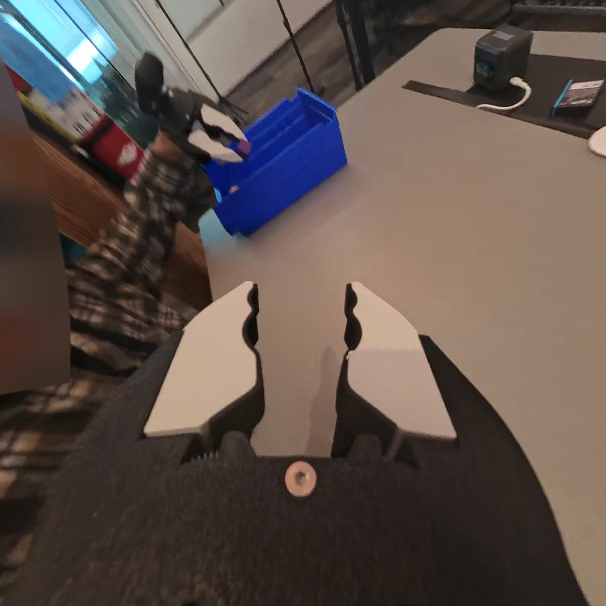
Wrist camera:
Q: What's the distance between point column 240, row 395 and point column 102, row 27, in centimetres?
A: 520.8 cm or so.
Q: Camera distance of point column 102, row 27, in centimetres?
A: Approximately 313.3 cm.
Q: Would point column 222, row 432 be more than 3 cm from the camera in this shot?
A: Yes.
